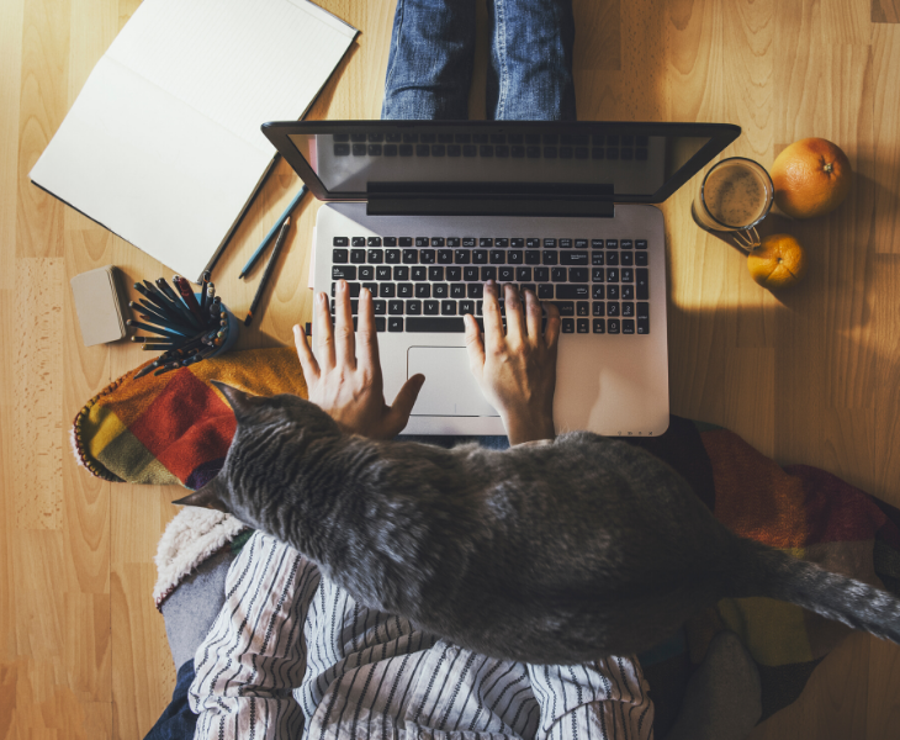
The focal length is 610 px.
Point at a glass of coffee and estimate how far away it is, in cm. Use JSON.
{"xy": [735, 200], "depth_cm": 65.7}
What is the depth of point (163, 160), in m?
0.699
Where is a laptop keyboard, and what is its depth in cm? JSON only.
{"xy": [478, 260], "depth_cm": 63.5}
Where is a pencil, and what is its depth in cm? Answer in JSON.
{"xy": [268, 270], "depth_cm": 70.3}
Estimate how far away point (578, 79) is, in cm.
70.2
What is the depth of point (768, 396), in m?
0.685
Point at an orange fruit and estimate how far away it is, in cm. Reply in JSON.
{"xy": [810, 178], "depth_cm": 62.9}
